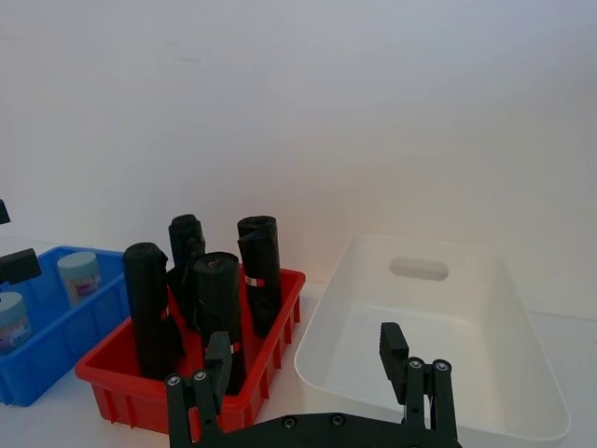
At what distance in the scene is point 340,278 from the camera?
0.45 m

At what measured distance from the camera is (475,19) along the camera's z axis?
1.400 ft

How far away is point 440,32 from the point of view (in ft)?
1.45

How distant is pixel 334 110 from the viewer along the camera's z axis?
1.679ft

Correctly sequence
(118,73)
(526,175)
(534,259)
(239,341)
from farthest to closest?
1. (118,73)
2. (534,259)
3. (526,175)
4. (239,341)

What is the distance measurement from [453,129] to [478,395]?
320 millimetres

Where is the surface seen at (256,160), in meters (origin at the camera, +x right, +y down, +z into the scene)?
(-0.063, -0.100, 0.573)

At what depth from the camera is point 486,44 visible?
0.43 m

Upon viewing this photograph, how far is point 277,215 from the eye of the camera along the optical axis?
23.59 inches

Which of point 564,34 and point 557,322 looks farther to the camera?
point 557,322

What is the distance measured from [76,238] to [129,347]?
446mm

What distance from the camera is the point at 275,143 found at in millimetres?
554

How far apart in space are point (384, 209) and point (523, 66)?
24.3 centimetres

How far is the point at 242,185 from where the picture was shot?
0.59 metres

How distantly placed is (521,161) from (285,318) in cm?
35.8

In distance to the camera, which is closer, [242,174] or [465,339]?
[465,339]

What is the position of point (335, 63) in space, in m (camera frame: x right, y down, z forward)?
(0.051, -0.215, 0.489)

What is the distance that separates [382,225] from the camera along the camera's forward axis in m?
0.55

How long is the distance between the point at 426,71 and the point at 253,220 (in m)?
0.29

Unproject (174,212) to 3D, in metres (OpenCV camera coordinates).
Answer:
(-0.218, -0.022, 0.654)

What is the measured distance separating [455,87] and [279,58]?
236 mm

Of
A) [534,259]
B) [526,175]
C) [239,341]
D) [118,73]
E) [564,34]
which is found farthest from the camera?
[118,73]

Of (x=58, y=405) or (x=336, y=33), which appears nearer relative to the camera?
(x=58, y=405)
